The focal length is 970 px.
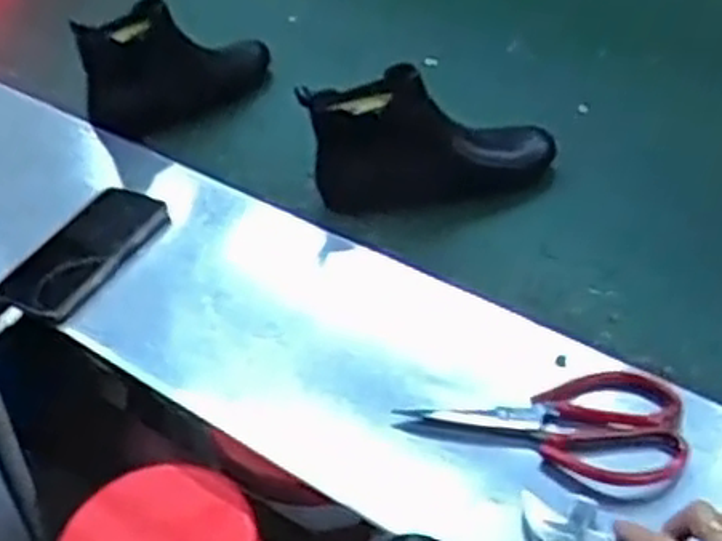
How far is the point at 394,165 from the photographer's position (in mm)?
938

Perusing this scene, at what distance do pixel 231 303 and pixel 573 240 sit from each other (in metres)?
0.323

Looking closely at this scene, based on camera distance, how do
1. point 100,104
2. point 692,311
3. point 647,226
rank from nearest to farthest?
1. point 692,311
2. point 647,226
3. point 100,104

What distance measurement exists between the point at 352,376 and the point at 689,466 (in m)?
0.255

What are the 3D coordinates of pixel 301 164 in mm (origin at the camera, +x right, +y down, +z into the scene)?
(-65, -117, 1064)

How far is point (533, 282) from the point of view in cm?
85.8

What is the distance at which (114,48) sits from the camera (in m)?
1.024

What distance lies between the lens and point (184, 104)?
1094 mm

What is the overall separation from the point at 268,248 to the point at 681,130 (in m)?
0.595

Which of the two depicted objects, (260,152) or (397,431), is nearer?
(397,431)

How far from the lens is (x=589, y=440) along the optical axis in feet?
2.285

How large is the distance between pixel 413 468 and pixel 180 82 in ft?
1.991

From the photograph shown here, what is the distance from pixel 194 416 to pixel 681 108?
0.749 meters

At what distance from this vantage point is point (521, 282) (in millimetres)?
876

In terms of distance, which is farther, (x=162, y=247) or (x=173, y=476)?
(x=162, y=247)

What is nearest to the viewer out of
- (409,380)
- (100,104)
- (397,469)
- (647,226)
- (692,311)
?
(397,469)

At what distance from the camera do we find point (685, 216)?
0.976 m

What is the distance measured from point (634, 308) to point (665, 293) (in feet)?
0.168

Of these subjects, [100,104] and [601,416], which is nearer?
[601,416]

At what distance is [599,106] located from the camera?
1.090 m

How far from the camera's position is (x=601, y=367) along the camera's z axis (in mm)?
749

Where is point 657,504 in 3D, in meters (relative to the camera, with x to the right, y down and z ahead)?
(0.202, 0.160, 0.662)

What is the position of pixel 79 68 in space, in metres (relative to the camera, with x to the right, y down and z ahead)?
(-0.299, -0.215, 1.027)
